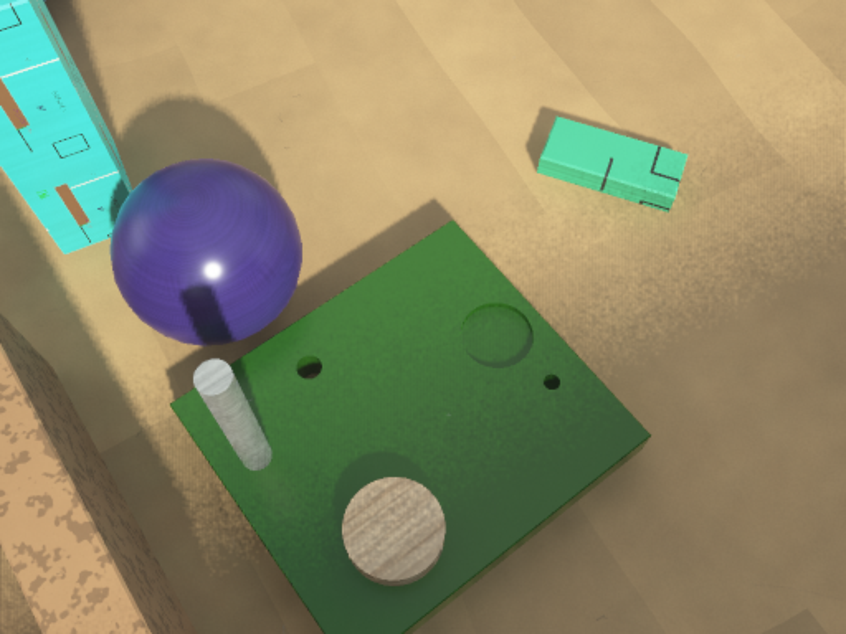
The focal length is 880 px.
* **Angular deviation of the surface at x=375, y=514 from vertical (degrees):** 90 degrees
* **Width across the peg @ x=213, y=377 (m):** 0.011 m
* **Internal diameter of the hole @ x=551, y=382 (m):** 0.006 m
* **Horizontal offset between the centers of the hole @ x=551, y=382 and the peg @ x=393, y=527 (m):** 0.077 m
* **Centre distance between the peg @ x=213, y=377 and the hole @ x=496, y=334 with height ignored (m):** 0.095 m
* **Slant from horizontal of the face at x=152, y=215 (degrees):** 22 degrees
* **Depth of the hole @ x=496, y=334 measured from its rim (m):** 0.003 m
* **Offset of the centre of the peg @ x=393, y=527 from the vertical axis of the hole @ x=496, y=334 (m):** 0.081 m
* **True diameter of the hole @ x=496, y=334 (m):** 0.026 m
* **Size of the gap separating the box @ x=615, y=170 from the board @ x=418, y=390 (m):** 0.049 m
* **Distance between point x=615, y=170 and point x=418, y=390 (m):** 0.126 m
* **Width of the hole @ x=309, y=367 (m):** 0.009 m
